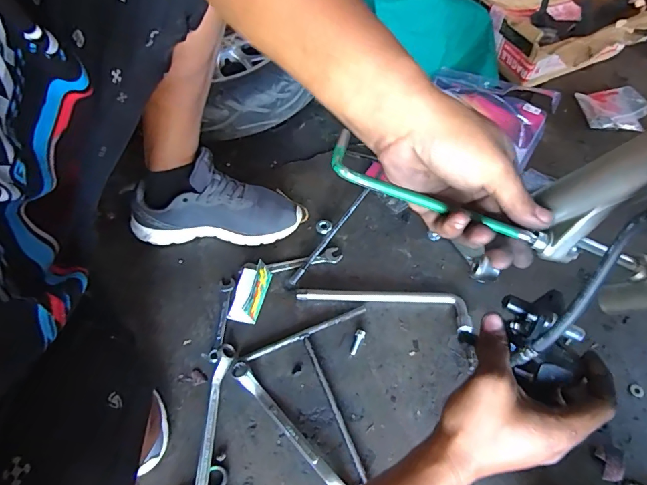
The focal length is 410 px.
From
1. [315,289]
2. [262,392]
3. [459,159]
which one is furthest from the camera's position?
[315,289]

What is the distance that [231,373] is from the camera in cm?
56.9

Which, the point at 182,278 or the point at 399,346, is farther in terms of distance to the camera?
the point at 182,278

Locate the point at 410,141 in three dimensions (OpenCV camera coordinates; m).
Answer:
(0.058, -0.065, 0.271)

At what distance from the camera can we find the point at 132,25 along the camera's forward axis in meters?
0.436

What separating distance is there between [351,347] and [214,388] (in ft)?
0.637

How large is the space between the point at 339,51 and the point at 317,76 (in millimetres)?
22

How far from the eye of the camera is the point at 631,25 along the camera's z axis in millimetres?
825

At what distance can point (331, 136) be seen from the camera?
85.5 cm

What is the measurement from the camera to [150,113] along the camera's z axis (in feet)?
1.899

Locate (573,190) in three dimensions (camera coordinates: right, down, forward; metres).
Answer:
(0.168, -0.035, 0.264)

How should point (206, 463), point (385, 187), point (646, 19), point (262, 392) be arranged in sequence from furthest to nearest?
point (646, 19) → point (262, 392) → point (206, 463) → point (385, 187)

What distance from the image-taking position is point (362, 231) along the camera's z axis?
0.714 meters

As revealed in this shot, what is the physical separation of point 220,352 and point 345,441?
210 millimetres

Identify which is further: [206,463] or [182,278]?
[182,278]

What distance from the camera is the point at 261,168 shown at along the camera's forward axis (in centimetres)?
82.4

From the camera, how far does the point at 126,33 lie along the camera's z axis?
43.8 cm

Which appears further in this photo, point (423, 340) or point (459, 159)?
point (423, 340)

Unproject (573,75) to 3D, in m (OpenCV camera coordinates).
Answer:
(0.577, -0.383, 0.923)

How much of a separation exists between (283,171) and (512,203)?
0.590 meters

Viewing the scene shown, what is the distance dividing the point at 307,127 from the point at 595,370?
0.715 meters

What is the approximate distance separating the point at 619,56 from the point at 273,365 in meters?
1.046

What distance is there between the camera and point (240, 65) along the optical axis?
91.3cm
